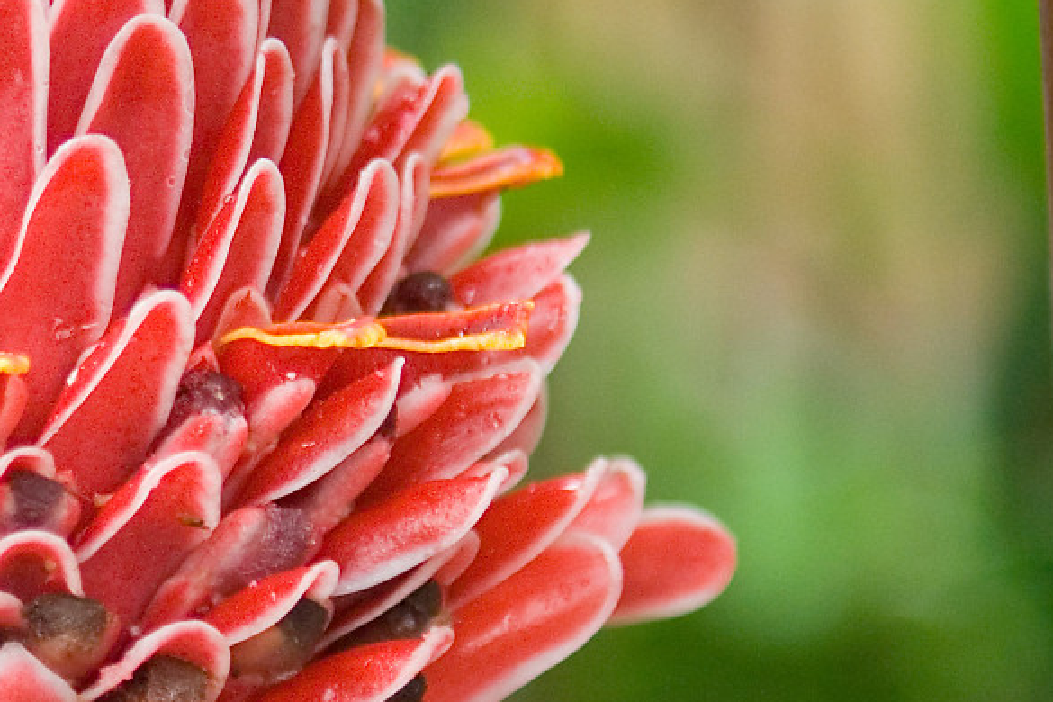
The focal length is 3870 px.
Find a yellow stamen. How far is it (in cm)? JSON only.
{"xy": [380, 337], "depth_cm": 24.3}
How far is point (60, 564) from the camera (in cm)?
24.2
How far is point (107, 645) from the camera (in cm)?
24.5
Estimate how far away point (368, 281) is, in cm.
26.0
